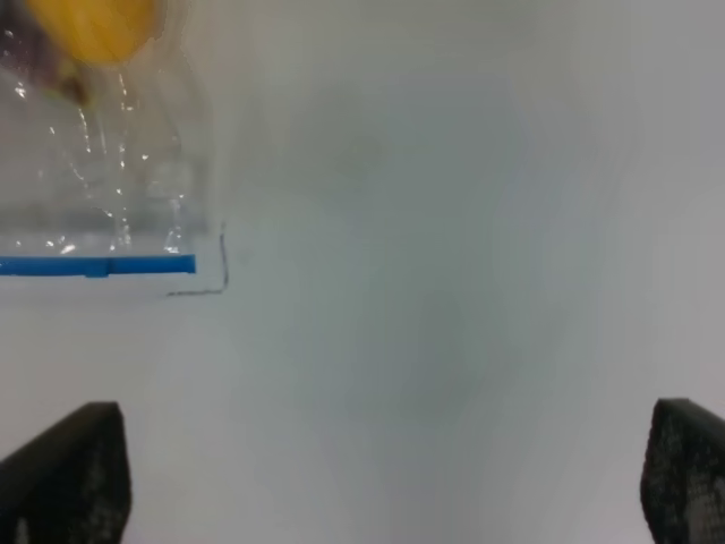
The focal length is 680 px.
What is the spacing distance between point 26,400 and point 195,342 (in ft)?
0.335

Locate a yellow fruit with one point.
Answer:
(96, 22)

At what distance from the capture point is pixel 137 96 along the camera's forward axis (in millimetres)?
412

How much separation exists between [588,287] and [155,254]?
0.244m

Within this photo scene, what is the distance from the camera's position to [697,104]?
14.77 inches

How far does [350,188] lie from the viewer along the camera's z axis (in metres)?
0.388

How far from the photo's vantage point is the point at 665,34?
385 mm

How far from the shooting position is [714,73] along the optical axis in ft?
1.239

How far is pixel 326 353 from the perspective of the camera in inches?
14.62

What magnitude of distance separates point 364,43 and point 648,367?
239mm

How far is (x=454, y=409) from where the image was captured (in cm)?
35.7

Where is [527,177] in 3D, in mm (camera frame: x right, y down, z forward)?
(92, -54, 377)

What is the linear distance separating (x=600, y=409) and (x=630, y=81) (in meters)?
0.181

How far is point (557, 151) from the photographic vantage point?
0.378 meters

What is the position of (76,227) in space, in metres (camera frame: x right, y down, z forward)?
(-0.170, -0.029, 0.412)
